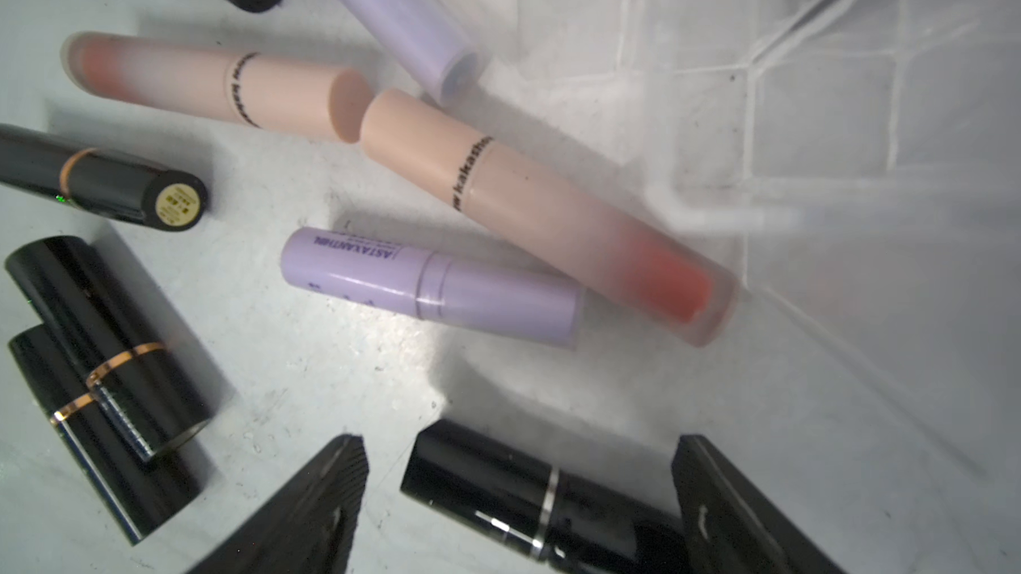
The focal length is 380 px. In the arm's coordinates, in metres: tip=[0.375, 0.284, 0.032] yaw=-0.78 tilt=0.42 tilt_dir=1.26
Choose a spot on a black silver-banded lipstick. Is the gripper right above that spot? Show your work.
Black silver-banded lipstick: at (491, 487)
Going straight down, the gripper lands at: (531, 421)
Offset right in the image: about -0.008 m
Offset up in the image: about -0.012 m
Image right, in the arm's axes = (cos(yaw), sin(yaw)) = (cos(-0.78), sin(-0.78)) = (0.711, -0.703)
Image up, in the arm's axes = (-sin(yaw), cos(yaw)) = (0.703, 0.711)
Move = offset right * image right + offset up * image up = -0.008 * (0.711, -0.703) + (-0.012) * (0.703, 0.711) = (-0.014, -0.003) m
Goal = tip + move = (0.375, 0.284) + (-0.014, -0.003) = (0.361, 0.281) m
Length of the move = sqrt((-0.014)^2 + (-0.003)^2) = 0.014 m
Lined up (within 0.02 m)? 0.014 < 0.02, so yes
